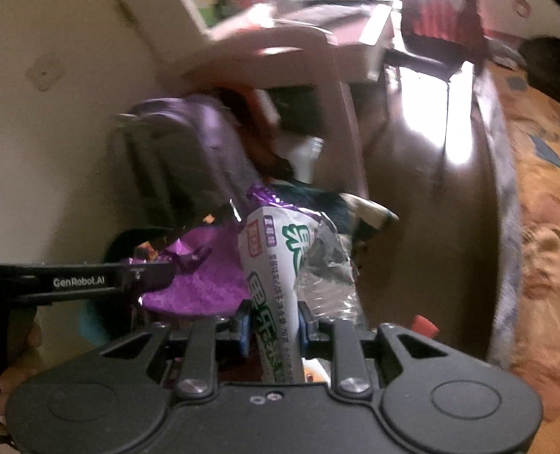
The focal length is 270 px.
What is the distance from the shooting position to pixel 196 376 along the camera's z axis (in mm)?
59

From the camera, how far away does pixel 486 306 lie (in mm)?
720

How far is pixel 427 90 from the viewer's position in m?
1.371

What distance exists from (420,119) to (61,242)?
163.2 centimetres

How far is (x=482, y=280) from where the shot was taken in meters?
0.774

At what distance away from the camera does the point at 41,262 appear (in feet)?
1.607

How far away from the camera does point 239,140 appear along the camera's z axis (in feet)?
2.117

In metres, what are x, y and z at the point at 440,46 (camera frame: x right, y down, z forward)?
(0.772, -0.881, 0.953)

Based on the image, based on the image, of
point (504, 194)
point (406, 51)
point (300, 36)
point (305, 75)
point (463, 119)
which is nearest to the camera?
point (300, 36)

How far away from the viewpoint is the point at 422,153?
1.162 metres

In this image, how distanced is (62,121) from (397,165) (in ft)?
4.151

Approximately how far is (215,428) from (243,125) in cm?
69.3

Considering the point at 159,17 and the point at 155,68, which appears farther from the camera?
the point at 155,68

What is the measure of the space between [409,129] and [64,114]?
1451mm

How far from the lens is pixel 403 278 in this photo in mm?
896

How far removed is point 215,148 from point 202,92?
264mm

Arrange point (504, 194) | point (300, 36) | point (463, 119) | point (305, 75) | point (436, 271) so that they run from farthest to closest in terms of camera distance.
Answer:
point (463, 119), point (436, 271), point (504, 194), point (305, 75), point (300, 36)

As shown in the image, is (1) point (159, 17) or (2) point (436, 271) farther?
(2) point (436, 271)

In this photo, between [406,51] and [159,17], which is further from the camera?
[406,51]

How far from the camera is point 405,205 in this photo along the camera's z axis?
3.446 ft

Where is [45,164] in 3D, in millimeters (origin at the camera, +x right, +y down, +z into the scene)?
(-550, -159, 466)

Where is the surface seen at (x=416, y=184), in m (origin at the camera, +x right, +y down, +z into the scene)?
(0.587, -0.187, 1.083)

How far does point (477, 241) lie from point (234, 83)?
0.975 m
